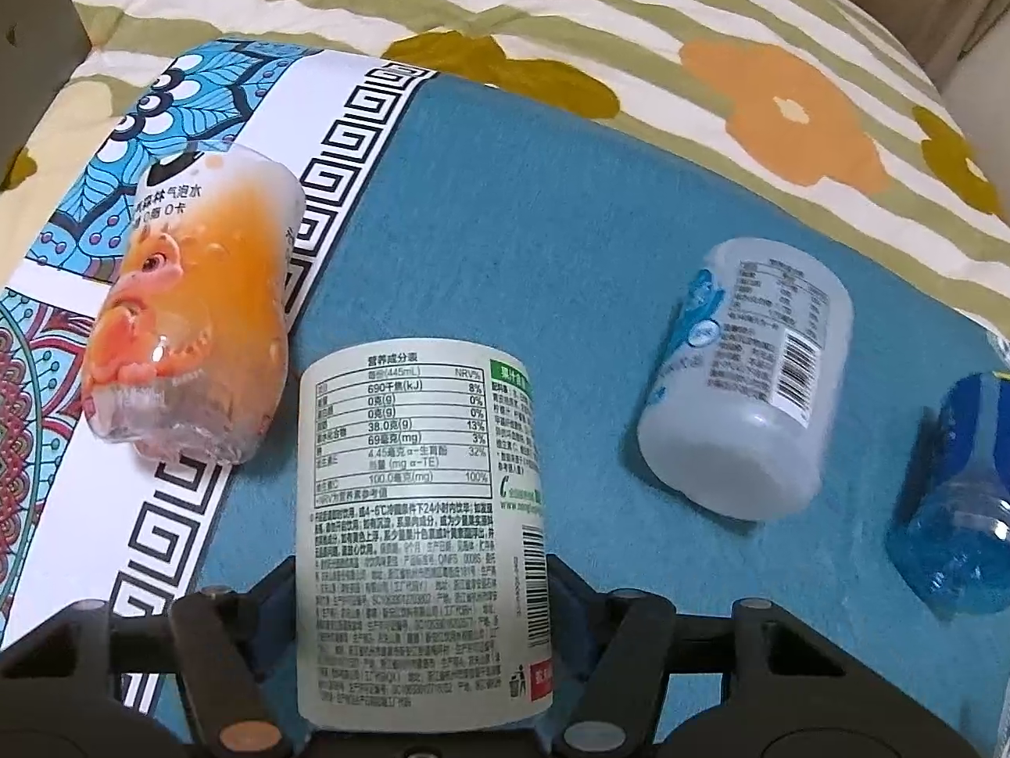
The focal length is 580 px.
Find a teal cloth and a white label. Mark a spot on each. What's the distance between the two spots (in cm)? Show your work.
Teal cloth: pixel (528, 230), depth ≈ 21.1 cm
White label: pixel (424, 629), depth ≈ 10.6 cm
Offset across the image ≈ 12.2 cm
Depth offset = 21.1 - 10.6 = 10.5 cm
Straight-line distance = sqrt(offset across the image^2 + depth offset^2) = sqrt(12.2^2 + 10.5^2) = 16.1 cm
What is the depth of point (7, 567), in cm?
16.3
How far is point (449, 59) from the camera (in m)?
0.488
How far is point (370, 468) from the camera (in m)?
0.115
